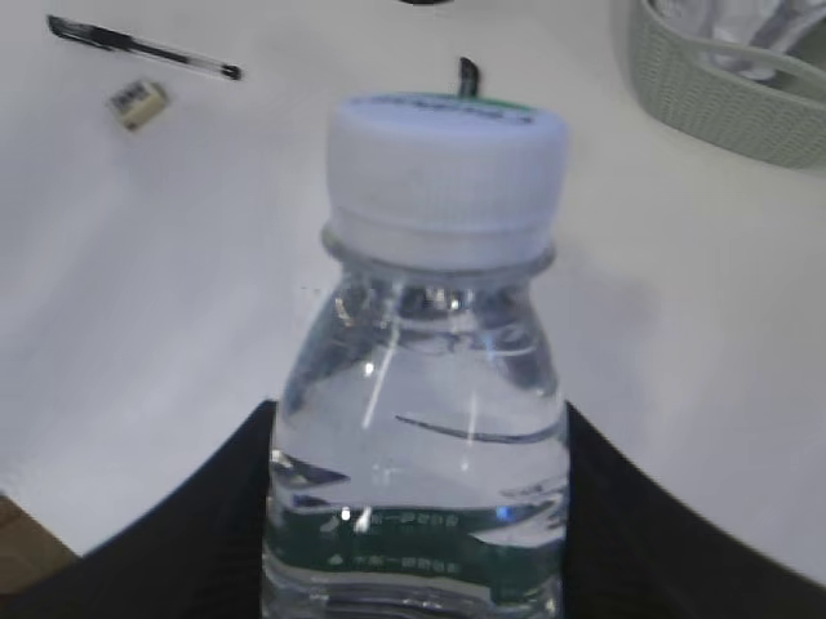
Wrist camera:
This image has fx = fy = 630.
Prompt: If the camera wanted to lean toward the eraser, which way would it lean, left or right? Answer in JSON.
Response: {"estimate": "left"}

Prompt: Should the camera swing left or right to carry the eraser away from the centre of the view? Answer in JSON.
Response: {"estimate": "right"}

